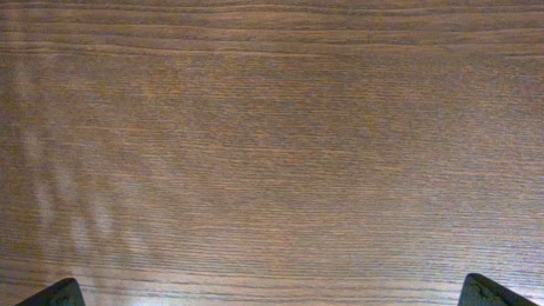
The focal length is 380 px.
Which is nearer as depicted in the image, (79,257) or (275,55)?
(275,55)

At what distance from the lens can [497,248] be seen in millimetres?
210

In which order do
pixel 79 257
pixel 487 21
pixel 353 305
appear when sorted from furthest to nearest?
pixel 79 257
pixel 353 305
pixel 487 21

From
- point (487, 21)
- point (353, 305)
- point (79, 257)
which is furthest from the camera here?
point (79, 257)

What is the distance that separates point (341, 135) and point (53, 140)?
184 mm

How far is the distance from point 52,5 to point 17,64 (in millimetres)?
46

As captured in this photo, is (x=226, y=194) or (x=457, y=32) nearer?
(x=457, y=32)

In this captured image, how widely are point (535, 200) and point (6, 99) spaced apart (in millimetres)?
324

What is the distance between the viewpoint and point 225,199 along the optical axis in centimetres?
23.4

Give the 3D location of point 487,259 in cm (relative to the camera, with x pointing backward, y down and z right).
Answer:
(-21.2, 6.0, 12.2)

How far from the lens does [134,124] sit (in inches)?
9.27

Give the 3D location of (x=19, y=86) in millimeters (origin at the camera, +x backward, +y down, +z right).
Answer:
(-245, -43, -162)

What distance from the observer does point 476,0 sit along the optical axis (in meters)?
0.189

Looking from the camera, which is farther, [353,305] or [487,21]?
[353,305]

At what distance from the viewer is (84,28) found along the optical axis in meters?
0.230

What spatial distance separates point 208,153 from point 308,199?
0.066m

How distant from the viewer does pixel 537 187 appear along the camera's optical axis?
20.0 cm

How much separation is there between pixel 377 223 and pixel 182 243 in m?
0.123

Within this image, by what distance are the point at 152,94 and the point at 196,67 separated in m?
0.033

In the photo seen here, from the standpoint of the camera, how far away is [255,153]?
22.5 cm

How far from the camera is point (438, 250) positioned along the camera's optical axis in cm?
21.6

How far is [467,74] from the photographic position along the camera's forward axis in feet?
0.643

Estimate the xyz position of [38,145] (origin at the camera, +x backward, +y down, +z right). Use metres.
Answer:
(-0.251, -0.005, -0.154)
